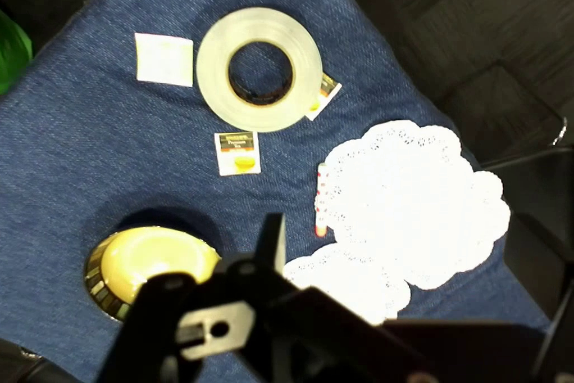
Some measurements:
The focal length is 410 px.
How far are the doily @ x=418, y=203 and the cloth @ x=94, y=147 from each other? Report lengths in m. Just the number. 0.482
would the doily be more than 0.2 m across
True or false? True
